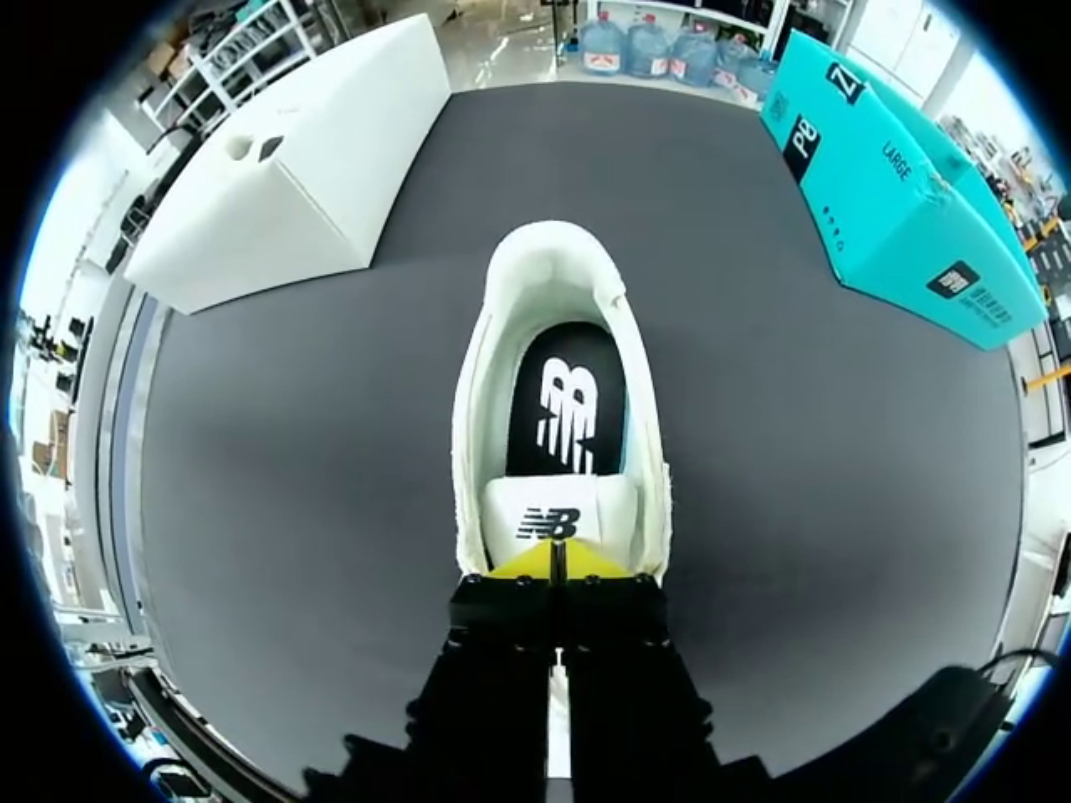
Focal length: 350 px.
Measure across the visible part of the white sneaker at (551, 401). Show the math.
Actual span ~ 7.4 cm
Edges: (456, 401), (655, 401)
Apparent span = 655 - 456 = 199 px
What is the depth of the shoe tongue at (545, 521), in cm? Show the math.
Actual span ~ 5.2 cm
Edges: (482, 521), (635, 521)
Apparent span = 635 - 482 = 153 px
Depth = focal length * actual span / apparent span = 350 * 5.2 / 153 = 11.9 cm
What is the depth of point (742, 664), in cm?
17.4
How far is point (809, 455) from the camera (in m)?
0.201
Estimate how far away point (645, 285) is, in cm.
22.9
